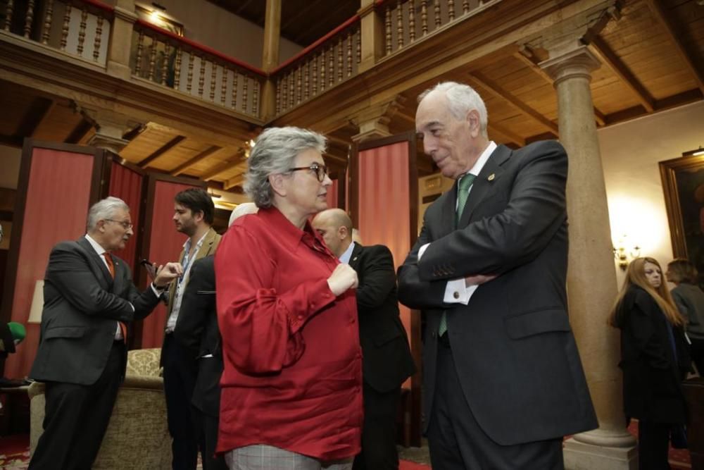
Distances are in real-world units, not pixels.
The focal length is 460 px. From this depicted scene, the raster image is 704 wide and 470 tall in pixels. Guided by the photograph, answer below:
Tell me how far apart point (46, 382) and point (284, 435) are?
1838 mm

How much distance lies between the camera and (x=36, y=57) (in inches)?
249

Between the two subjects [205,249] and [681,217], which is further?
[681,217]

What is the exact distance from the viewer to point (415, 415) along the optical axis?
170 inches

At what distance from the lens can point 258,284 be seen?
1.15 meters

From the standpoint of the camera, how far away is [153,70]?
7.48 meters

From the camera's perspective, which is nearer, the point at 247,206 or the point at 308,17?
the point at 247,206

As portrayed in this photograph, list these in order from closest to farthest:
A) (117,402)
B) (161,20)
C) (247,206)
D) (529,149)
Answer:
(529,149) < (247,206) < (117,402) < (161,20)

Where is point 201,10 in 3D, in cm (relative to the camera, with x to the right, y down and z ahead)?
(-357, -531, 1083)

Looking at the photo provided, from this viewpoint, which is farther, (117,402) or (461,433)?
(117,402)

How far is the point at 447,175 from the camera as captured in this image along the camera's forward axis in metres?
1.55

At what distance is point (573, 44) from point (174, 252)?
5.70 meters

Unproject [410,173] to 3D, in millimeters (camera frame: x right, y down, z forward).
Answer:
(657, -684, 5098)

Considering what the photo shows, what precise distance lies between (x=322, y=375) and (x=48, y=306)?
1.93 m

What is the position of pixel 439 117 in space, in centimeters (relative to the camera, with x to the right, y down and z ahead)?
(28, -37, 143)

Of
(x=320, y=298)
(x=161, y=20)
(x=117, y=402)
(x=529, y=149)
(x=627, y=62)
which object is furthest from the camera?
(x=161, y=20)

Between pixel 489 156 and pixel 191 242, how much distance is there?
7.30ft

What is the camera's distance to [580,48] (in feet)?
15.0

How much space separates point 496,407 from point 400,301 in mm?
449

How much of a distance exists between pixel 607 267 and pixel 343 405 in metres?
3.65

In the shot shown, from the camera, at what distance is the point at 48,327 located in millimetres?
2303

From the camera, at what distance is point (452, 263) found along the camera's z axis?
47.1 inches

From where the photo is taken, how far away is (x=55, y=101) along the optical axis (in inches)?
263
